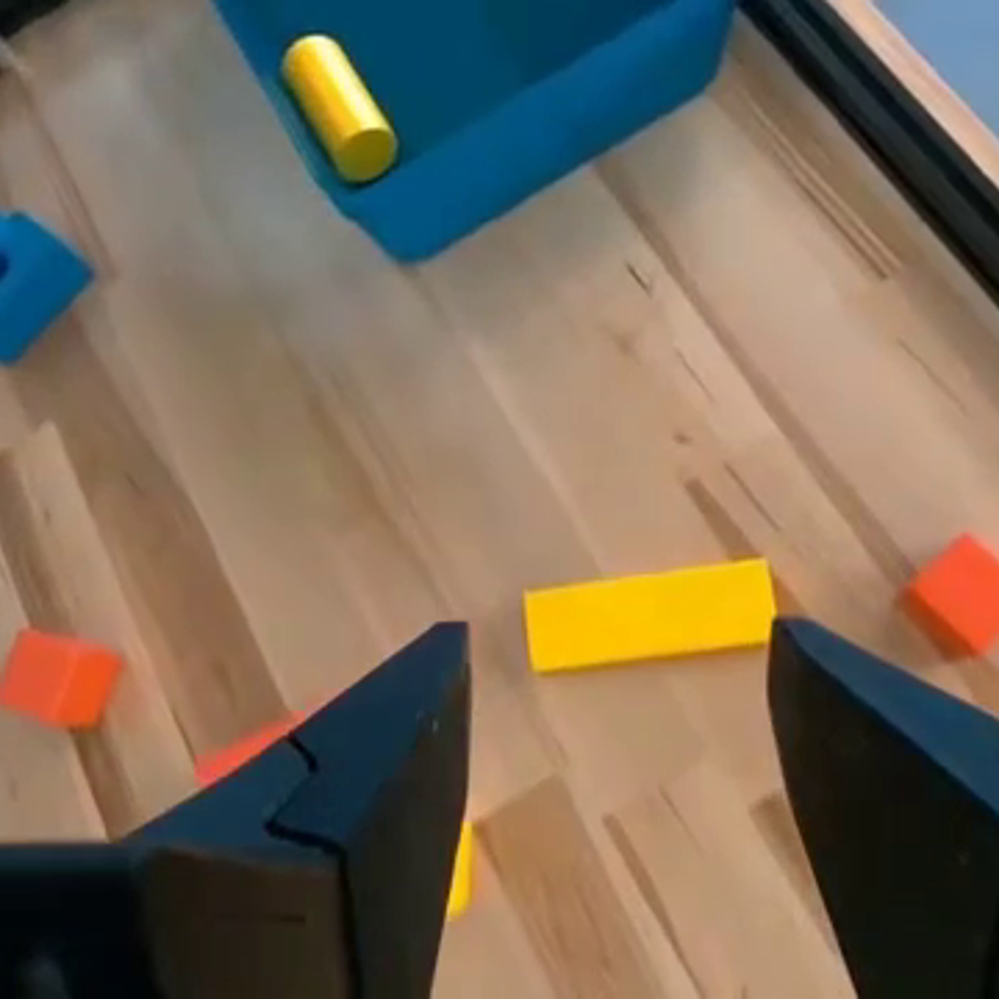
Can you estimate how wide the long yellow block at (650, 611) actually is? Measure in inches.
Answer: 1.2 inches.
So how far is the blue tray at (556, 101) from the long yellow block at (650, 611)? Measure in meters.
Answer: 0.196 meters.
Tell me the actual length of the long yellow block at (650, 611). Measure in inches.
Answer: 3.6 inches.
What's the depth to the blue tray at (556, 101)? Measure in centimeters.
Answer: 34.2 centimeters.
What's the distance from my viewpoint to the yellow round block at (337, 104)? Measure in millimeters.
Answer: 389 millimeters.
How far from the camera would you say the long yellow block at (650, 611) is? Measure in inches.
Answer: 12.9 inches.
